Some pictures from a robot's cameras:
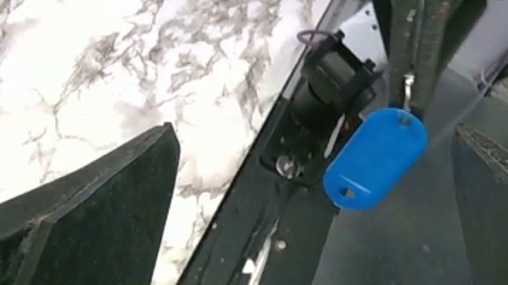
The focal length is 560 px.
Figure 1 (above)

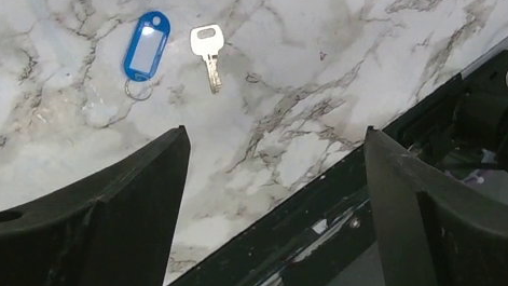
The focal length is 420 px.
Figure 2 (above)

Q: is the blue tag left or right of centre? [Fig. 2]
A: left
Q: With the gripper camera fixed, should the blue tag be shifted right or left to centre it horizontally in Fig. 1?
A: left
